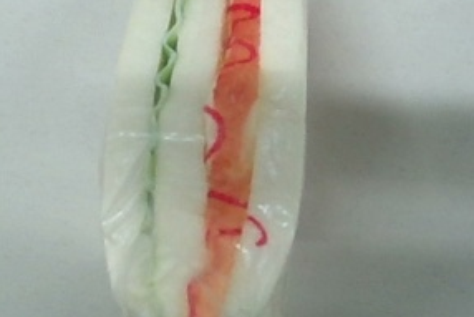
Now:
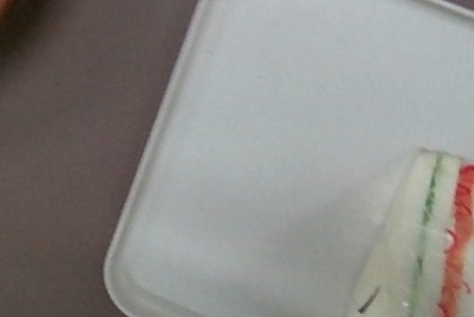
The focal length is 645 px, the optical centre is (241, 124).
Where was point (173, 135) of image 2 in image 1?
out of view
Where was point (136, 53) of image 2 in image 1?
out of view
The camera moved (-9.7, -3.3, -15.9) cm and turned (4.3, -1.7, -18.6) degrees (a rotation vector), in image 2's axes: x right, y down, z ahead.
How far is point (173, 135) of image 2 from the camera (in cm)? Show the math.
In image 1: out of view, so can't triangulate
Depth ≈ 42.5 cm
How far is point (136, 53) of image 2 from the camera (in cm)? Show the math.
In image 1: out of view, so can't triangulate
Depth ≈ 42.4 cm
